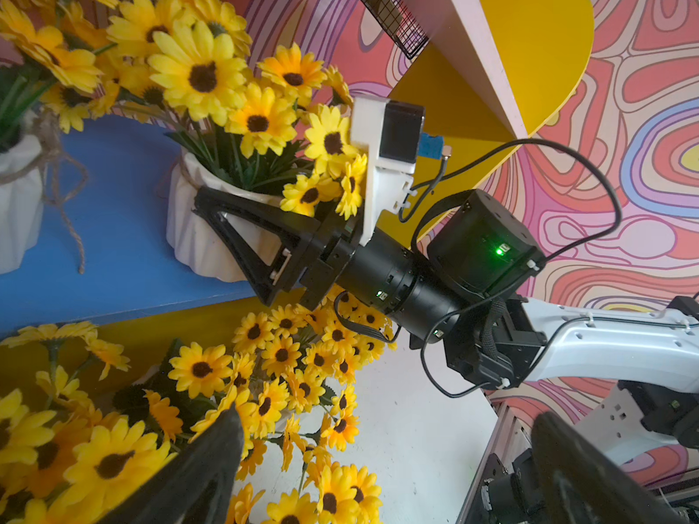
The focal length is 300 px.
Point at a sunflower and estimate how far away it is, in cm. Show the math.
Position in the image: (200, 371)
Edges: (197, 394), (202, 348)
Size in pixels = √((202 - 197)² + (394 - 348)²) = 46 px
Actual size ≈ 3.1 cm
Distance from the camera = focal length · actual size / size in pixels = 300 · 3.1 / 46 = 20.2 cm
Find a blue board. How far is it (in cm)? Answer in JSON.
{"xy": [135, 281], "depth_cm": 20.9}
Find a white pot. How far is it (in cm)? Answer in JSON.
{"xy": [203, 252], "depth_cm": 21.7}
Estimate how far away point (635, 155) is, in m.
0.634
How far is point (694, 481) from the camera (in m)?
0.614
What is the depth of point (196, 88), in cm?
14.3
